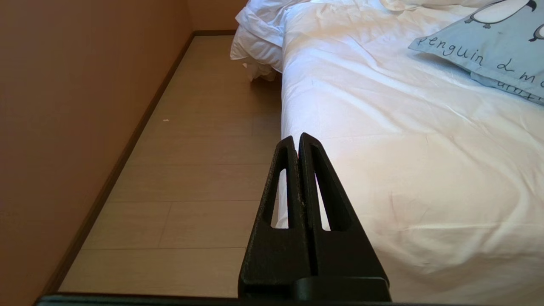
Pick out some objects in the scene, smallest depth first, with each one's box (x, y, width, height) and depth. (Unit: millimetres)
white bed: [282, 0, 262, 305]; 377 mm
blue penguin pillow: [409, 0, 135, 105]; 506 mm

